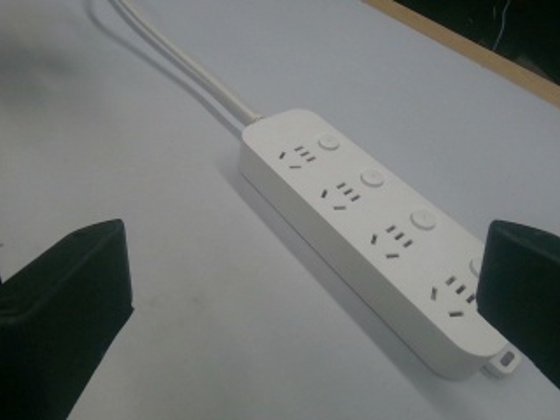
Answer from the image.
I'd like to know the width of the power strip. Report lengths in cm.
7.2 centimeters.
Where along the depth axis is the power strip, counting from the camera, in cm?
21.0 centimeters.
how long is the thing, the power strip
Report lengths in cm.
21.0 centimeters.
